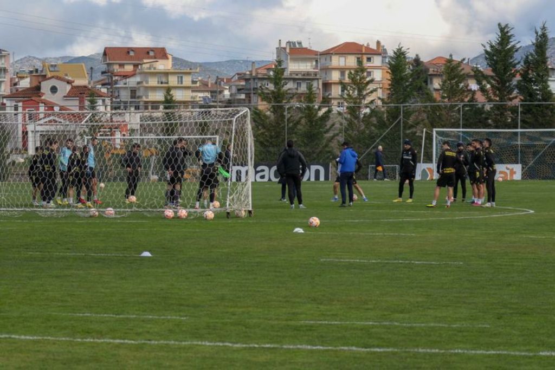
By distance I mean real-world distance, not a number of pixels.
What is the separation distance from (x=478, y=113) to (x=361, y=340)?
178ft

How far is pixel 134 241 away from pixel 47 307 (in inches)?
313

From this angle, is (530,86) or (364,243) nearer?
(364,243)

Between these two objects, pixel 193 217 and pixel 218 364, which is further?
pixel 193 217

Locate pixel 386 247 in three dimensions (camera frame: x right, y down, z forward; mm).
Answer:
(1944, 1119, 18484)

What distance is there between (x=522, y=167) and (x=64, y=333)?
46628mm

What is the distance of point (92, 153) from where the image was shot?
32281 mm

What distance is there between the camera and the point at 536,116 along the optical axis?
60.3 m

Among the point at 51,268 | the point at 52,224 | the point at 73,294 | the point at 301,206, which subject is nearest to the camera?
the point at 73,294

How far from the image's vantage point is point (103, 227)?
76.3ft

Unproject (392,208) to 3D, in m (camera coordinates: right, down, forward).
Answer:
(3.37, 0.68, 30.38)

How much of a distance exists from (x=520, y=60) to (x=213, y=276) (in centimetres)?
5839

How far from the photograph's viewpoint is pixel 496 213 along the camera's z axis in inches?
1102

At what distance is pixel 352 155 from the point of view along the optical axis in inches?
1195

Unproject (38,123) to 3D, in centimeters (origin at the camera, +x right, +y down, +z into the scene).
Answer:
(-681, -174, 2956)

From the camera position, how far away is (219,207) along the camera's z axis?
87.5 ft

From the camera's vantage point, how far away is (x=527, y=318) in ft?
35.8

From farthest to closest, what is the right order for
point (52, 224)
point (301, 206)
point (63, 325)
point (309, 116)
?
point (309, 116) → point (301, 206) → point (52, 224) → point (63, 325)

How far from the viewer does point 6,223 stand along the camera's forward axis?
2452 cm

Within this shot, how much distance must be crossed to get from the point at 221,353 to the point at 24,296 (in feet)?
13.7

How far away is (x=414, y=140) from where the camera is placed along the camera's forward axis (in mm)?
57875

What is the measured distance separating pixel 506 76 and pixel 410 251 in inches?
2195

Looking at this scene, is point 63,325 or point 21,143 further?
point 21,143
